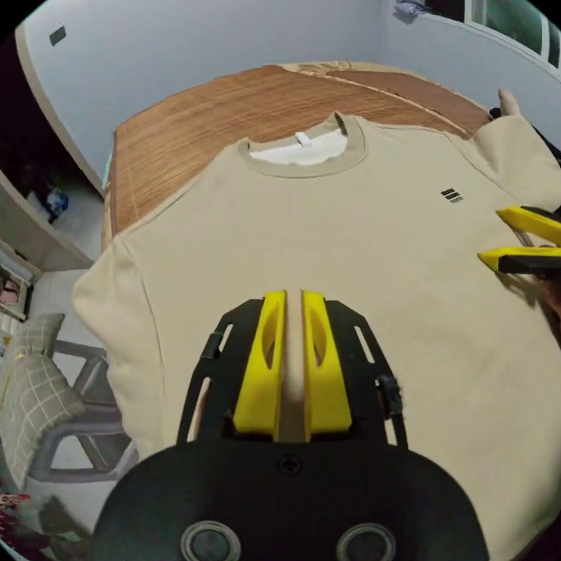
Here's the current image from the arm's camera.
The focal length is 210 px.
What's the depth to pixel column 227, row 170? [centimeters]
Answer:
28.6 cm
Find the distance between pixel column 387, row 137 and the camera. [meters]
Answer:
0.324 m
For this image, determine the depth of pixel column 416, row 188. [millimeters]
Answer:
259 mm
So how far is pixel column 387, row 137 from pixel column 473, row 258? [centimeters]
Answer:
27.4 cm
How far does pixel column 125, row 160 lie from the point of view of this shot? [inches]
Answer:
17.5 in
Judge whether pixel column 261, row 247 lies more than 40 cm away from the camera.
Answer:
No
